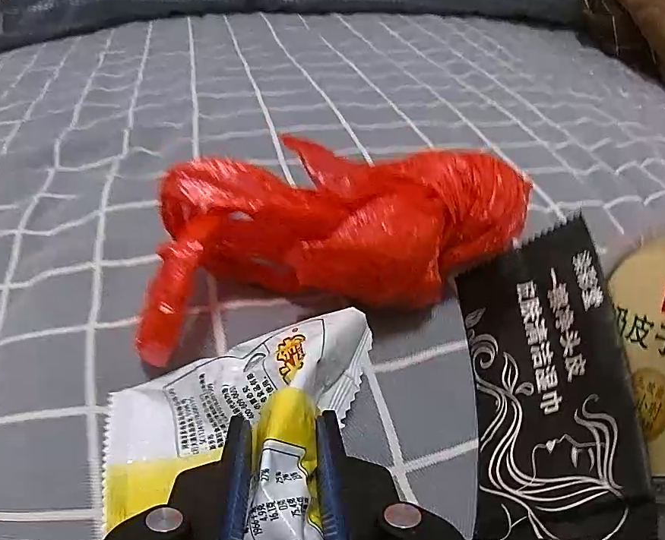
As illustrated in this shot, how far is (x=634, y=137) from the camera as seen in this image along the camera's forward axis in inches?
14.88

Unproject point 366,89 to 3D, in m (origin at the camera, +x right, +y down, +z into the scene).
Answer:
(0.031, -0.153, 0.375)

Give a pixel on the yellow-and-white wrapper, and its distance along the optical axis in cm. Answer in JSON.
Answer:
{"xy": [239, 385], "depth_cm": 11.9}

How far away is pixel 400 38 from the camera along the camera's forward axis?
524 millimetres

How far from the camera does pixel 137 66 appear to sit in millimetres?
403

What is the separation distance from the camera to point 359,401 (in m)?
0.155

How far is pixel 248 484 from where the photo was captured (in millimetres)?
88

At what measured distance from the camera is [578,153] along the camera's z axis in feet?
1.062

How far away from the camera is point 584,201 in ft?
0.888

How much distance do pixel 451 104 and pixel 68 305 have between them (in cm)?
32.3

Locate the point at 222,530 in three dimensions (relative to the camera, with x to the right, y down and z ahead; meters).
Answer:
(-0.018, 0.043, 0.067)

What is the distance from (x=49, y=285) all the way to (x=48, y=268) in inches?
0.50

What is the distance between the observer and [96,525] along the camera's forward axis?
0.371ft

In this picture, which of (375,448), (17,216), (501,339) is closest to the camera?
(375,448)

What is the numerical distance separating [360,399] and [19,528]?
0.125m

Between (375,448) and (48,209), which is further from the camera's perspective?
(48,209)

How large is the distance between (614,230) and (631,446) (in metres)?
0.190

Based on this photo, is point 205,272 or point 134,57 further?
point 134,57
